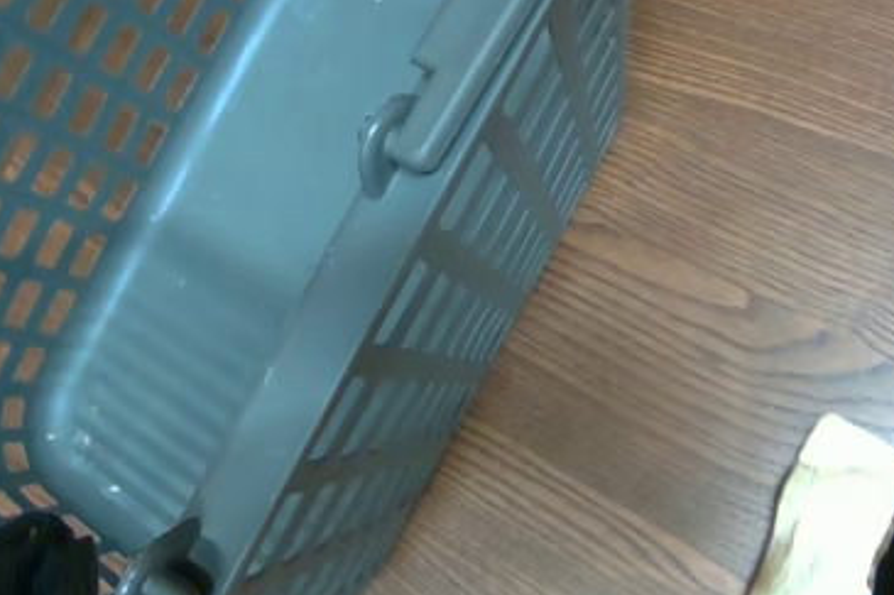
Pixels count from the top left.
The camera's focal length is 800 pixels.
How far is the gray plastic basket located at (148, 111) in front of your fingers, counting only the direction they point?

About 14.3 inches

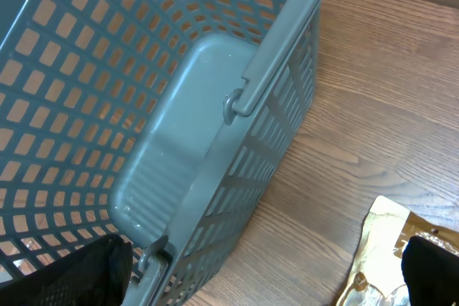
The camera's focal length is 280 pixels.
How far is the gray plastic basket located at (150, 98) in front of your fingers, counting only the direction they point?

About 14.4 inches

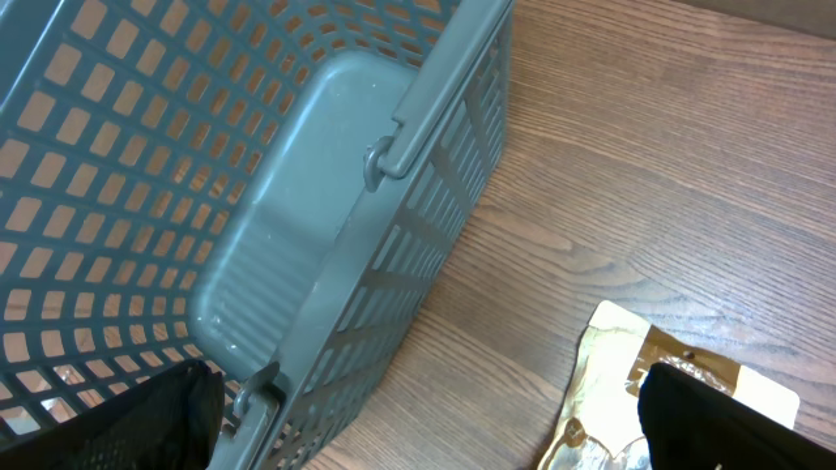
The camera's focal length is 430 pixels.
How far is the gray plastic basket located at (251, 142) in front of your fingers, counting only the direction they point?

About 14.3 inches

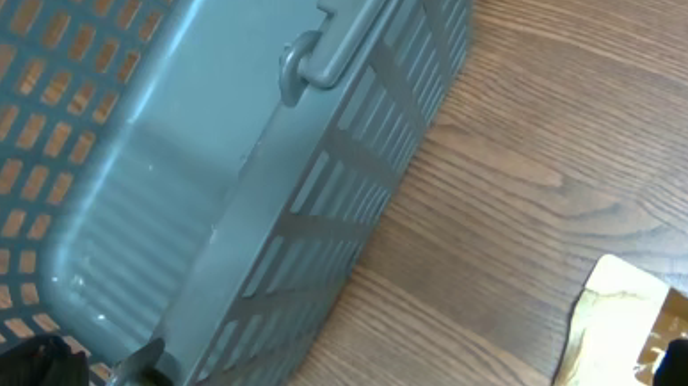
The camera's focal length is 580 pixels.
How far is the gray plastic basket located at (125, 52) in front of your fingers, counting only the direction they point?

About 14.4 inches

